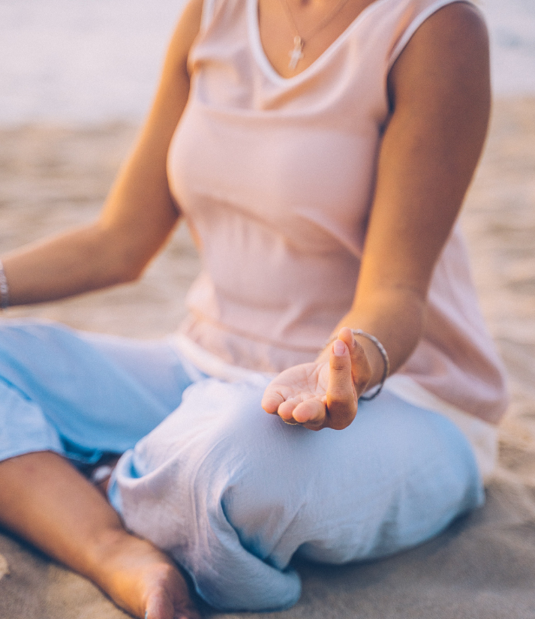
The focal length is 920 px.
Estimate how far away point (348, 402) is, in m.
0.74
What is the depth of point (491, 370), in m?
1.03
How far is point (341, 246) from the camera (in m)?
1.00
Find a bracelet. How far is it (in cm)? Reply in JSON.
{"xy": [382, 354], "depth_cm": 85.2}
